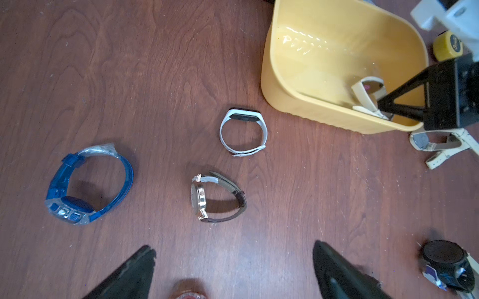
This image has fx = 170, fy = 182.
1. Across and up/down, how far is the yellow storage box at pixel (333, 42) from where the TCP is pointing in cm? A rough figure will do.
right by 17, up by 11
